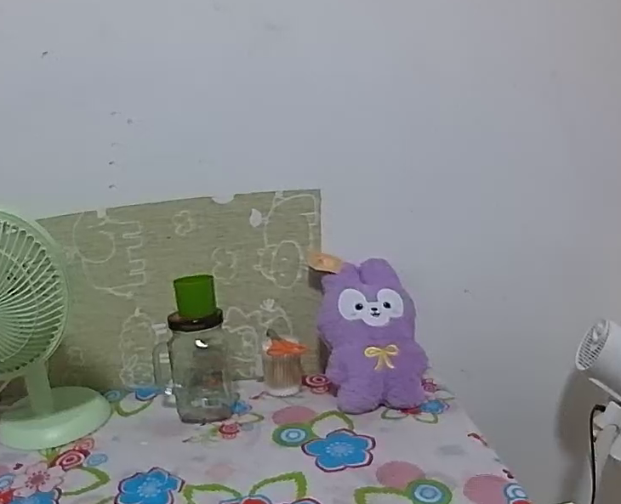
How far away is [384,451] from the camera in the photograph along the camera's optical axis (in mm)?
555

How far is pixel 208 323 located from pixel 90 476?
0.234 m

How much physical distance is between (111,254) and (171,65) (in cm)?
29.4

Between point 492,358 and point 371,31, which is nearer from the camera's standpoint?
point 371,31

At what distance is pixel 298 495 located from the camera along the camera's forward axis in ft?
1.559

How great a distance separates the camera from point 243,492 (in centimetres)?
48.3

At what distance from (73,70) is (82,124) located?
0.285 ft

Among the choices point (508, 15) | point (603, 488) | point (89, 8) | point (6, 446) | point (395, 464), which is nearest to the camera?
point (395, 464)

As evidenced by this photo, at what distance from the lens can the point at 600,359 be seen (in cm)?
68.0

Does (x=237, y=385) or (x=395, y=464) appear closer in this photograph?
(x=395, y=464)

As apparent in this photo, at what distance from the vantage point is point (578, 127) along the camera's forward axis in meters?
0.793

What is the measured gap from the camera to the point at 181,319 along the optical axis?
632 mm

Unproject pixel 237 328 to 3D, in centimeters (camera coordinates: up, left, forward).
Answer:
(-11.5, 10.9, 77.8)

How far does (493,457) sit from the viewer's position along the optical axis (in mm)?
531

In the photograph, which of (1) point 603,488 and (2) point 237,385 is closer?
(2) point 237,385

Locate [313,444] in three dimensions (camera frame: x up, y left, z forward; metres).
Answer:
(-0.221, -0.006, 0.578)

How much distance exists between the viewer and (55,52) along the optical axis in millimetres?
682

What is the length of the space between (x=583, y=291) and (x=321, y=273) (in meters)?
0.467

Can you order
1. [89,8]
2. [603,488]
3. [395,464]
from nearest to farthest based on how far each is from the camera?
[395,464], [89,8], [603,488]

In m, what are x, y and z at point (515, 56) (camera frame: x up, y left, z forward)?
(0.330, -0.329, 0.764)

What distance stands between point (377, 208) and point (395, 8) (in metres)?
0.317

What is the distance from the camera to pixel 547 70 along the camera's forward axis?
0.772 m

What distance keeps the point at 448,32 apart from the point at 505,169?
0.229 meters
